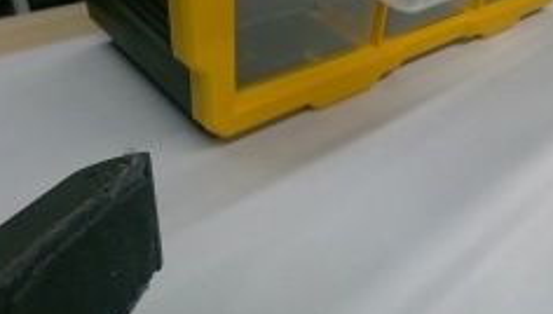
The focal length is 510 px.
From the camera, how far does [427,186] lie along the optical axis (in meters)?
0.275

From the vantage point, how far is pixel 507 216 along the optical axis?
259 mm

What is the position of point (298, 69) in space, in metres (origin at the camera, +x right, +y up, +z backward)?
(0.014, 0.054, -0.311)

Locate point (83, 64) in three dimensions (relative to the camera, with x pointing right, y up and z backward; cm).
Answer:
(-12.3, 6.0, -35.0)

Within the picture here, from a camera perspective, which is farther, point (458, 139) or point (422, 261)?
point (458, 139)

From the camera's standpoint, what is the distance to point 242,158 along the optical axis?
0.289 metres

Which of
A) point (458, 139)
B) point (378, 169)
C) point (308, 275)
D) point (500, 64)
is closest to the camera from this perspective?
point (308, 275)

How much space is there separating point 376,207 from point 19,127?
19.8 centimetres

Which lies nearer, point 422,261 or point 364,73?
point 422,261

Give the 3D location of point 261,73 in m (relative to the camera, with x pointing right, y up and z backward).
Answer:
(-0.008, 0.048, -0.295)

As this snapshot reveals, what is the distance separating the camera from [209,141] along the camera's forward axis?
29.8 cm

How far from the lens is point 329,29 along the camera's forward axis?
0.309 metres

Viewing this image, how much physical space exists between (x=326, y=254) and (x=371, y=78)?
0.482 ft

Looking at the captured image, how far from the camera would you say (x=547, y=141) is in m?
0.310

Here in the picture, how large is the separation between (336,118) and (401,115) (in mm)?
44

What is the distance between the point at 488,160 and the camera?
0.962 ft

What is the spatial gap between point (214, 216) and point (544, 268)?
163 mm

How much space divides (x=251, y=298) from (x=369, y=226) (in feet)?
0.227

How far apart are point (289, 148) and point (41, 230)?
23.2cm

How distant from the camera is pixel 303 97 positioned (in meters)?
0.306

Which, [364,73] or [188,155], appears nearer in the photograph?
[188,155]

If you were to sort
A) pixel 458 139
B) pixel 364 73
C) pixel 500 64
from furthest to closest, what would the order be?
pixel 500 64 → pixel 364 73 → pixel 458 139

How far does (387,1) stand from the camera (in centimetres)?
17.2
